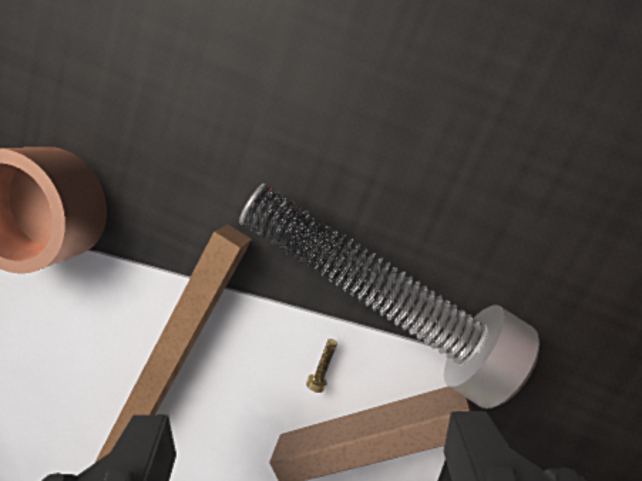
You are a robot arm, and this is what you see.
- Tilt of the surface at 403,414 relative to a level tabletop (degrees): 90 degrees
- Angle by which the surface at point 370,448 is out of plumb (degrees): 90 degrees
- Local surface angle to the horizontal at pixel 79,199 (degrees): 90 degrees
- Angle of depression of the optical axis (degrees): 74 degrees
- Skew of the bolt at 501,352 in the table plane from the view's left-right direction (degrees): 32 degrees
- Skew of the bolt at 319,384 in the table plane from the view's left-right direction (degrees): 71 degrees
